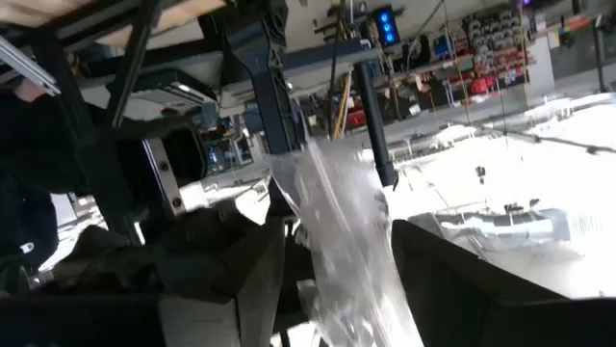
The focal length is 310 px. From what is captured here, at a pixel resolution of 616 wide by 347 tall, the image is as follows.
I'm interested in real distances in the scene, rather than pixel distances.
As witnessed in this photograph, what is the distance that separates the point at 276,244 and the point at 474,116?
546.6cm

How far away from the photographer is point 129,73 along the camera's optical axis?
19.94 inches

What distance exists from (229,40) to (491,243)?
13.156 ft

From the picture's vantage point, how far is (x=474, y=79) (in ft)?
15.515

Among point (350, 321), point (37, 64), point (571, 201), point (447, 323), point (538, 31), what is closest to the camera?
point (447, 323)

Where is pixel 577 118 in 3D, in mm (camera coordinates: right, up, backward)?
(3810, 839, -4408)

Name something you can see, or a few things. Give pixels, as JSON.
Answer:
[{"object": "clear crinkly packet", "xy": [342, 231]}]

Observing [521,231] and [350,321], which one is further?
[521,231]

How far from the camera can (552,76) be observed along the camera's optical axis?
4448 mm

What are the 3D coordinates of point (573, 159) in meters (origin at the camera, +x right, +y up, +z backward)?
(3.408, 0.224, -4.000)

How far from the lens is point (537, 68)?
447.4 centimetres

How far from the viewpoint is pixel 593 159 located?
382.5 cm

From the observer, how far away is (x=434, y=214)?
13.846 feet

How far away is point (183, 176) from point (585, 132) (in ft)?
18.358

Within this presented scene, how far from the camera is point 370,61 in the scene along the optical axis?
38.82 inches

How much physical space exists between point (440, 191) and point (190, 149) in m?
4.662

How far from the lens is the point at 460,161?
15.351 ft
